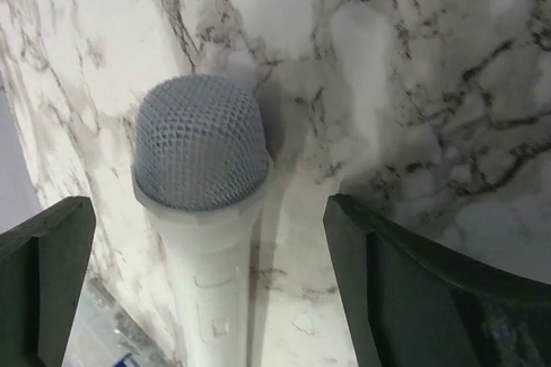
Query: If the camera photo were rotated 180 degrees, which side of the marble would the microphone appear on: right or left?
Result: right
Query: In a horizontally flipped copy of this photo, is the marble to the left or right of the microphone?
Result: left
